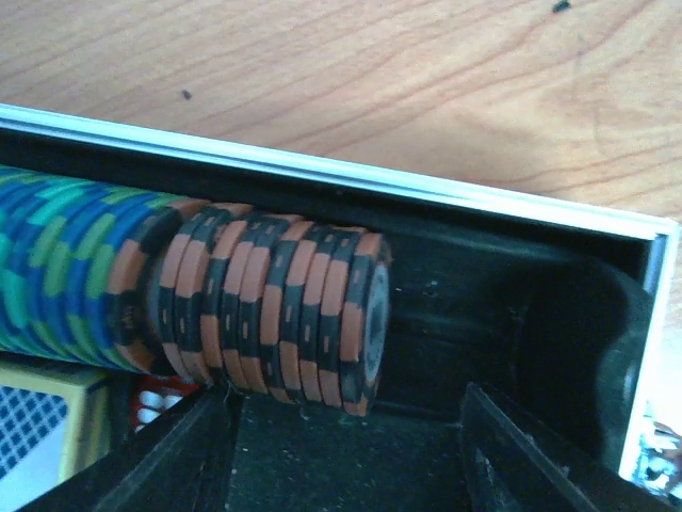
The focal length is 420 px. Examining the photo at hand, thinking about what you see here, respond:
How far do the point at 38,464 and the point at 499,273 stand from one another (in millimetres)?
115

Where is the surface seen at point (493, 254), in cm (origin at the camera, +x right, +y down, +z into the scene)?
(3.5, -0.1, 9.3)

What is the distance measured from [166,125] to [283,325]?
0.07 metres

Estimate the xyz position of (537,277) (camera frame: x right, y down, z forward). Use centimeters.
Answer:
(4.9, 0.5, 10.1)

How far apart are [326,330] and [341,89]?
72 mm

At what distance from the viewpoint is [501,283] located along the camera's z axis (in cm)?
10.6

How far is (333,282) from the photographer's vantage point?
7.4cm

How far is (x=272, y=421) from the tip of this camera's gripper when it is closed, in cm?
2.8

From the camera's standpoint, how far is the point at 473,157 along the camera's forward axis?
115mm

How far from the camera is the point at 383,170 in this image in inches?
3.31

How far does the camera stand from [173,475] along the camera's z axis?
7.0 centimetres

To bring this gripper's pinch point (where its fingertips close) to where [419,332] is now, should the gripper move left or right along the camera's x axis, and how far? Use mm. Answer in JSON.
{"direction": "right", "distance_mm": 20}

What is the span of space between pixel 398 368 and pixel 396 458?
0.084 ft

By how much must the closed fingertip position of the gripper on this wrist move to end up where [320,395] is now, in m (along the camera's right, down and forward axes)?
(-0.005, -0.009, -0.018)

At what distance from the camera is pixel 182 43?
0.11 metres

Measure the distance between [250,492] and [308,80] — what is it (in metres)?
0.11

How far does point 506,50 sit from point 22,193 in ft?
0.40

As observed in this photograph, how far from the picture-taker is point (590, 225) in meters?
0.08

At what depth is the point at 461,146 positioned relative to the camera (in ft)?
0.38

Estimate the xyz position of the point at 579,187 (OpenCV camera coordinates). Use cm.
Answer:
(6.8, -2.0, 11.6)

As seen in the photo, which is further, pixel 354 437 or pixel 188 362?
pixel 354 437

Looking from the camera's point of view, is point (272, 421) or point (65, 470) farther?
point (272, 421)

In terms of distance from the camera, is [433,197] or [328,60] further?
[328,60]

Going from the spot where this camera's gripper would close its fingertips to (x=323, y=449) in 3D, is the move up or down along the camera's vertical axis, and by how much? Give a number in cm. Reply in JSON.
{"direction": "down", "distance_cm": 1.8}

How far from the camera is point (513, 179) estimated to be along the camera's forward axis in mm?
116
